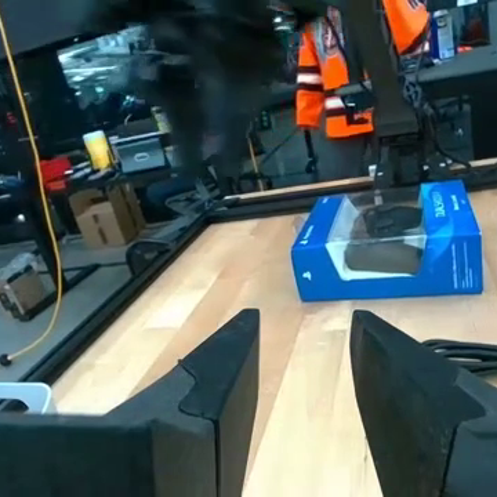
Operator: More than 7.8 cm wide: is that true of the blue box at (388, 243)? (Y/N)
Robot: Y
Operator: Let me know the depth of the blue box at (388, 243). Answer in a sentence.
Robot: In camera coordinates, the blue box at (388, 243) has a depth of 44.1 cm.
